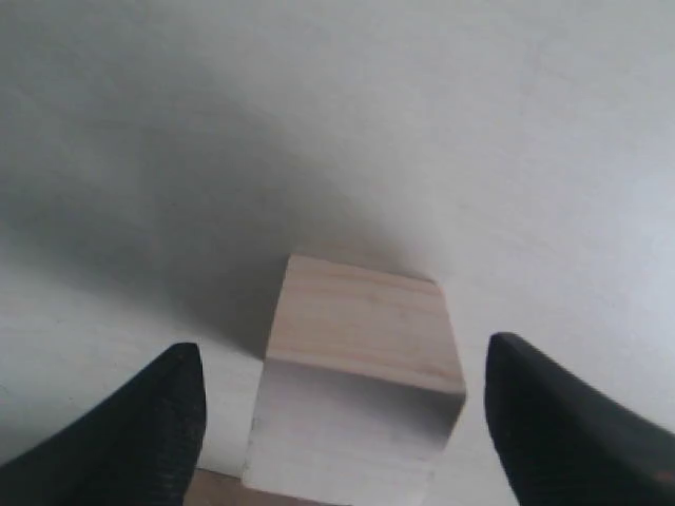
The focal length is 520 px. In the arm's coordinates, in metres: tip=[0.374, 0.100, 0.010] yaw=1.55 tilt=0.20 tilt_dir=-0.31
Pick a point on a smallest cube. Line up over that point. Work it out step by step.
Smallest cube: pixel (364, 322)
Going straight down, the gripper lands at: (342, 378)
Gap right in the image ≈ 0.005 m
Gap up in the image ≈ 0.015 m
Image right, in the arm's axes = (cos(yaw), sin(yaw)) = (cos(1.55), sin(1.55)) = (0.021, 1.000)
Image up, in the arm's axes = (-sin(yaw), cos(yaw)) = (-1.000, 0.021)
Move = gap right · image right + gap up · image up = 0.005 · (0.021, 1.000) + 0.015 · (-1.000, 0.021) = (-0.015, 0.005) m
Target = tip + move = (0.374, 0.100) + (-0.015, 0.005) = (0.359, 0.105) m
Distance to move = √((-0.015)² + 0.005²) = 0.016 m
Lined up before the move (within 0.02 m)? 0.016 < 0.02, so yes
